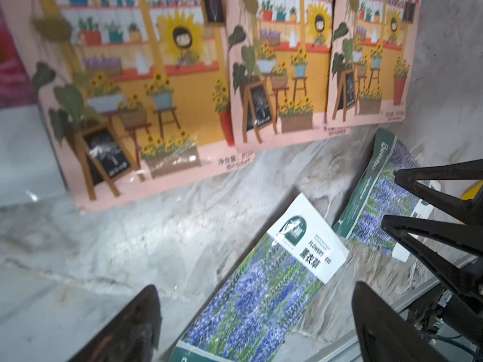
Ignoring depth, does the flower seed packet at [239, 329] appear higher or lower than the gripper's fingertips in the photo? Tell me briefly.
In the photo, the flower seed packet at [239, 329] appears lower than the gripper's fingertips.
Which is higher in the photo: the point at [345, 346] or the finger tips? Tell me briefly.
In the photo, the finger tips appear higher than the point at [345, 346].
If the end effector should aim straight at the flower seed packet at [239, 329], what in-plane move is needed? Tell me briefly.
1.6 centimeters left and 12.9 centimeters down, then it's aligned.
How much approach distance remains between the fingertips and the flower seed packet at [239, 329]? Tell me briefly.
Approx. 6.0 centimeters.
